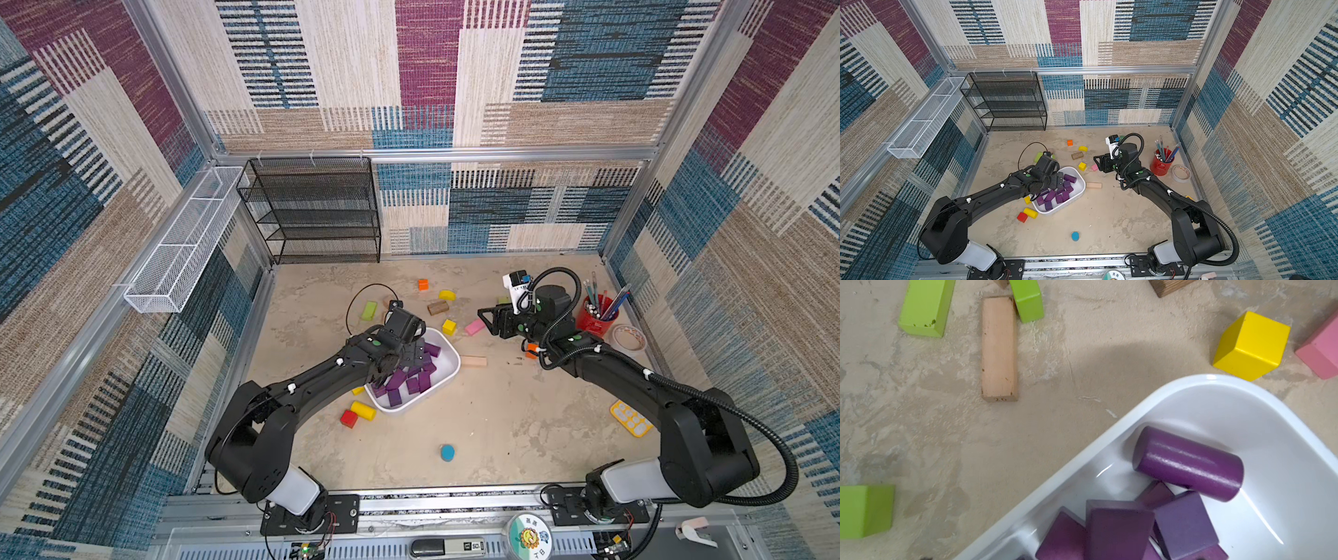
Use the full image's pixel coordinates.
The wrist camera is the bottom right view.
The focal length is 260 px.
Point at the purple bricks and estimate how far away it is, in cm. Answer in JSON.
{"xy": [1117, 539], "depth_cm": 13.4}
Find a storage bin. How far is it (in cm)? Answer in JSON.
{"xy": [1307, 520], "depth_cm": 14.9}
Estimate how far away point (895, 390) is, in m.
0.20
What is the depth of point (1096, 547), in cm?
13.5
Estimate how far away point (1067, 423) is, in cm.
19.6
